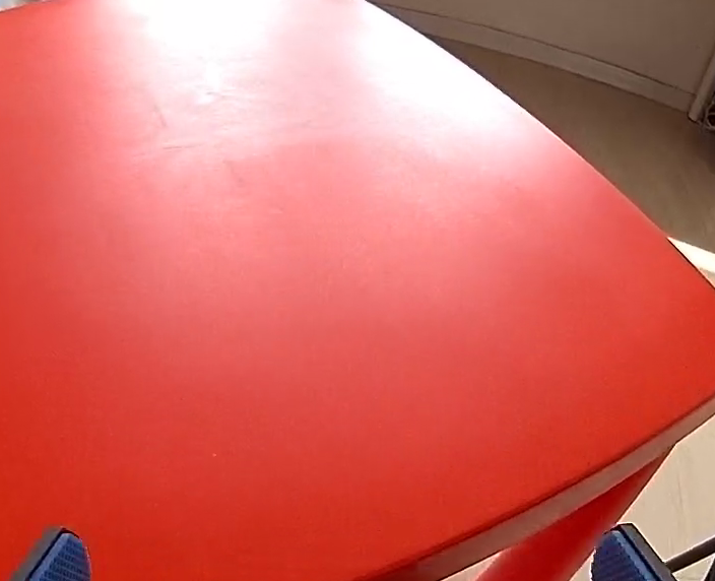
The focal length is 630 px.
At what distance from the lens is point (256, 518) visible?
22.5cm

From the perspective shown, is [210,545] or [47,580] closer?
[47,580]

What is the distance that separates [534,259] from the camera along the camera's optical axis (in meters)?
0.37

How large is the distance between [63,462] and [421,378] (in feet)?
0.54

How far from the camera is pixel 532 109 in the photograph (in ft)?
5.75

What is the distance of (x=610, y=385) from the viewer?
0.997 feet

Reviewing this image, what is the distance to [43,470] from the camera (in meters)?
0.22

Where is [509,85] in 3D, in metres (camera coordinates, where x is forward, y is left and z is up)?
(1.853, -0.473, 0.649)

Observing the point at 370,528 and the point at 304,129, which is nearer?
the point at 370,528

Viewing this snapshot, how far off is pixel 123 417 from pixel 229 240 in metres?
0.13

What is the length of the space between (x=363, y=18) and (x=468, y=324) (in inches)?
18.70

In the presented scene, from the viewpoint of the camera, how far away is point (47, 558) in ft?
0.29

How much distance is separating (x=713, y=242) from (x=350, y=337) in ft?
4.69

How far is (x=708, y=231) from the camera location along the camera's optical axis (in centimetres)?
143.6

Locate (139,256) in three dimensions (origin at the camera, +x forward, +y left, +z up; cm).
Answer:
(32.5, 11.8, 2.0)

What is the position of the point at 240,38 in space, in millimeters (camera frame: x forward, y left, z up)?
(575, 113, 251)

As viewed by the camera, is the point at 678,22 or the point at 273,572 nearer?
the point at 273,572

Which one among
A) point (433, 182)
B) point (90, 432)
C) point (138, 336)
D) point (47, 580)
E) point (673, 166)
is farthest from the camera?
point (673, 166)

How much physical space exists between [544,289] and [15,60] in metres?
0.51

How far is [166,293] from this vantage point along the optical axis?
1.008 feet

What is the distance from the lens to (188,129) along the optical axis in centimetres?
43.0

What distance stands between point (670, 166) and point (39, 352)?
181.1 cm

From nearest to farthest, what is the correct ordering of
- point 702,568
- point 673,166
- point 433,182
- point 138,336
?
point 138,336, point 433,182, point 702,568, point 673,166
